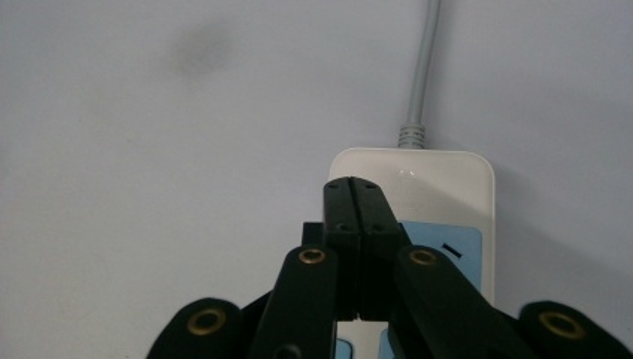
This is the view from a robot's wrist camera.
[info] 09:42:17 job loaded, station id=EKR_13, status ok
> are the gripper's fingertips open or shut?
shut
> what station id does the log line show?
the station id is EKR_13.
> What depth would a depth sensor at the camera report for the spot at (247, 246)? (in inches)
7.1
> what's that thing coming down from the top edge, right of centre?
a grey cord
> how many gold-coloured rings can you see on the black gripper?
there are four gold-coloured rings on it.
